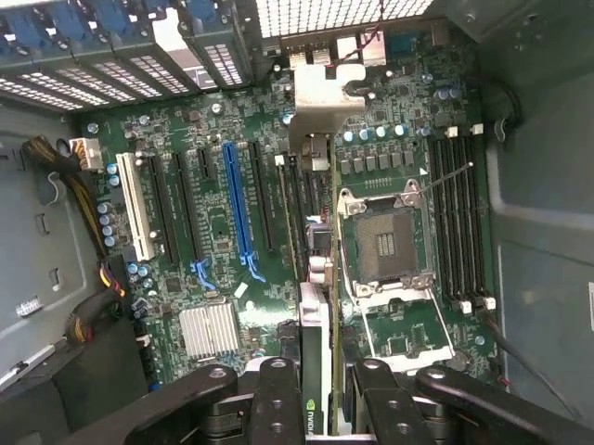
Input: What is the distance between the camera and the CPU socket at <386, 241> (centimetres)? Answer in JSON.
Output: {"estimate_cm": 30.6}
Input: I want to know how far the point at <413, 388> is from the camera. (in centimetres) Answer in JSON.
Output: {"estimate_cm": 10.3}
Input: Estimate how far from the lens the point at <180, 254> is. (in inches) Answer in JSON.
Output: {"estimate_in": 12.0}
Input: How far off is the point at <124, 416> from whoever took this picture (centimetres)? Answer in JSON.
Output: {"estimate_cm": 8.2}
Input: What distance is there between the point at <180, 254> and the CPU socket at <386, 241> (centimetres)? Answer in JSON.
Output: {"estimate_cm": 17.2}
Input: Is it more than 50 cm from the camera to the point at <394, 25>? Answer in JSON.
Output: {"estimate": false}
